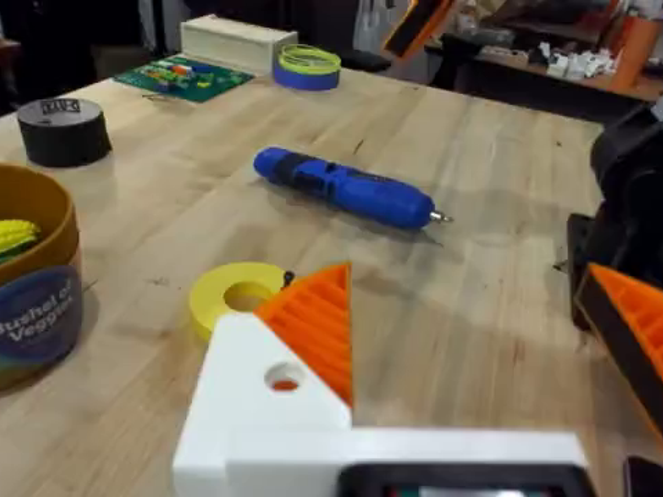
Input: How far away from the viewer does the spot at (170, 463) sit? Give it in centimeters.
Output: About 29 centimeters.
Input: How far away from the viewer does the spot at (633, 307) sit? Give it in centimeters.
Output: About 18 centimeters.
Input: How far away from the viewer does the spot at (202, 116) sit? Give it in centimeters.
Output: About 72 centimeters.
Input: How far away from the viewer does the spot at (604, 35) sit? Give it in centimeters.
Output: About 174 centimeters.
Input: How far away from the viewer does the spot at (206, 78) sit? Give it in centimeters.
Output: About 84 centimeters.
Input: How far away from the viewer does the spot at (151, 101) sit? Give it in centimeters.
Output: About 75 centimeters.
